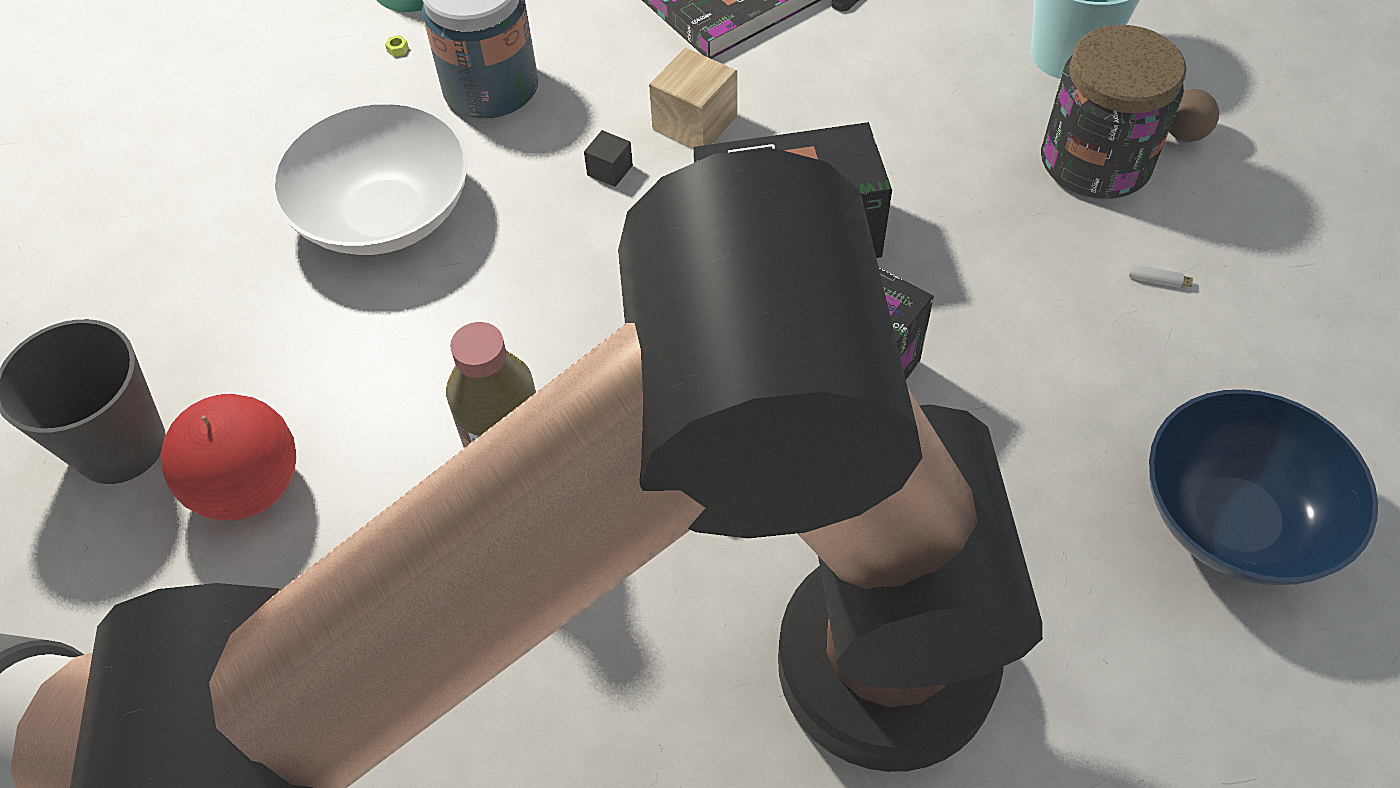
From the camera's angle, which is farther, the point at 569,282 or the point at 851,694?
the point at 569,282

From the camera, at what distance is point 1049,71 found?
1024mm

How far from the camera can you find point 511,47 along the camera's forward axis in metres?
0.96

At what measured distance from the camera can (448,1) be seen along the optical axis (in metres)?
0.94

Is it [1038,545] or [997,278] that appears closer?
[1038,545]

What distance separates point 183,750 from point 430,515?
0.12 metres

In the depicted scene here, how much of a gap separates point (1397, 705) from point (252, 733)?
63.6cm

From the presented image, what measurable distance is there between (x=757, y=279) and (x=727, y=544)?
0.40 m

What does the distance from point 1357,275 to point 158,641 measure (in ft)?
2.71

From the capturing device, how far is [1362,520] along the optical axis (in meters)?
0.76

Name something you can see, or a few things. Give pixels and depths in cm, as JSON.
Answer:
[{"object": "cube", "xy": [694, 99], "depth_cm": 95.2}, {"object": "ball", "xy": [1195, 116], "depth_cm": 95.2}]

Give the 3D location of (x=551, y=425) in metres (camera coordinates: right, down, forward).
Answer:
(-0.052, 0.011, 0.441)

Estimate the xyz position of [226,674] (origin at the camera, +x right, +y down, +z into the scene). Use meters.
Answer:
(-0.171, 0.101, 0.454)

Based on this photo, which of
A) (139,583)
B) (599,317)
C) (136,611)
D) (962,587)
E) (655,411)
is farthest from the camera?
(599,317)

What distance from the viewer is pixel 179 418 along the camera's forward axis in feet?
2.56

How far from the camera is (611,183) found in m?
0.97

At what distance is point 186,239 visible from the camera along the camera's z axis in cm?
95.1

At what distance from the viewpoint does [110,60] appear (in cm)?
106.4
